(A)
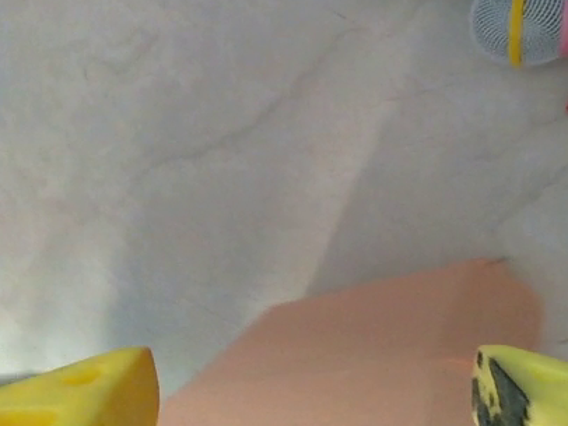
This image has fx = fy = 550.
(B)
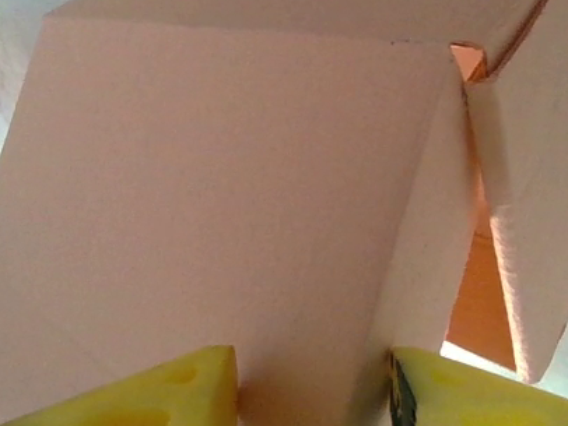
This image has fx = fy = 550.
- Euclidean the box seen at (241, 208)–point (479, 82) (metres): 0.050
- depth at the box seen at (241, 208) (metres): 0.109
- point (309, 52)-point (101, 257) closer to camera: point (309, 52)
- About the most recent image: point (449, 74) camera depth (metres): 0.086
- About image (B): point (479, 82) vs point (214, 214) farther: point (214, 214)
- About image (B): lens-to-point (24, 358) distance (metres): 0.158
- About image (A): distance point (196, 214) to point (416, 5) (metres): 0.239
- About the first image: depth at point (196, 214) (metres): 0.462
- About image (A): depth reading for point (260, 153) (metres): 0.424
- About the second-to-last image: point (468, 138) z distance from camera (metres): 0.333
